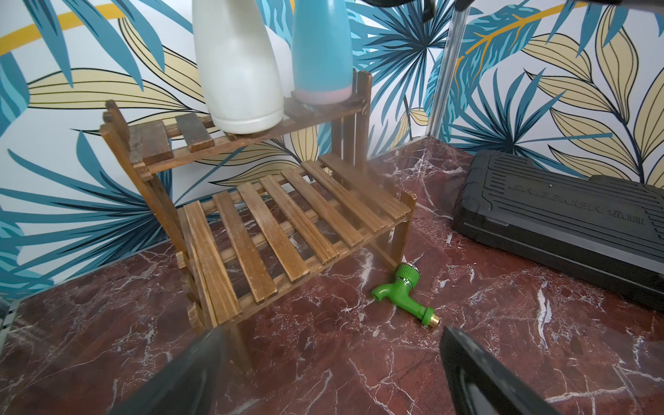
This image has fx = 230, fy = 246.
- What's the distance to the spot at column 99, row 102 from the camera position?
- 37.3 cm
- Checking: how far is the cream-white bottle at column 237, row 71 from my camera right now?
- 21.7 cm
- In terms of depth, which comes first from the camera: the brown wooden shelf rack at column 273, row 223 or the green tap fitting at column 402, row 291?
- the brown wooden shelf rack
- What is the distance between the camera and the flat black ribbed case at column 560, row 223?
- 42.1 cm
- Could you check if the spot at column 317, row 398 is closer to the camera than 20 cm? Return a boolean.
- false
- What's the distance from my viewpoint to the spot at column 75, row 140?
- 37.9 cm
